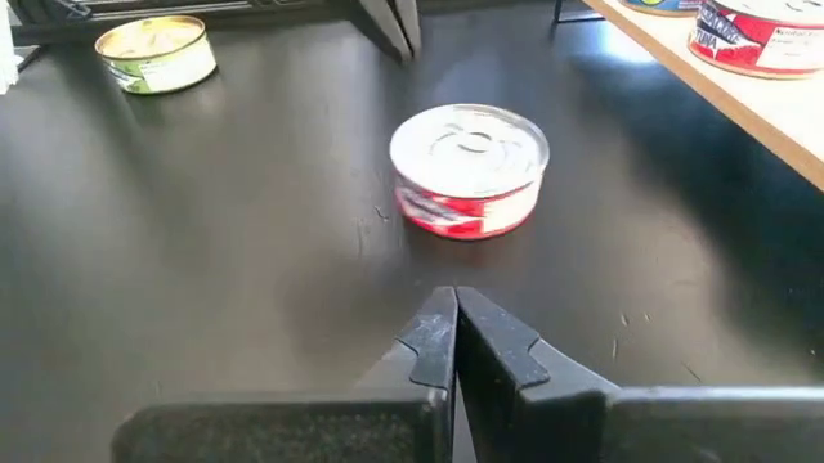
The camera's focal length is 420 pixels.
<question>If you reflected this image in a mirror held along its side edge, would the reflection show the salmon can seen at <468, 148> to the left or right of the gold-lidded can seen at <178, 64>?</question>
<answer>Left</answer>
<question>Would the gold-lidded can seen at <178, 64> need a longer hook than the salmon can seen at <468, 148> to pull it in to the camera?</question>
<answer>Yes</answer>
<question>Considering only the gold-lidded can seen at <178, 64> and the salmon can seen at <468, 148>, is the gold-lidded can seen at <178, 64> in the background or the foreground?</question>
<answer>The background</answer>
<question>In Hebrew reading order, which of the salmon can seen at <468, 148> or the gold-lidded can seen at <178, 64> would be read first?</question>
<answer>The salmon can</answer>
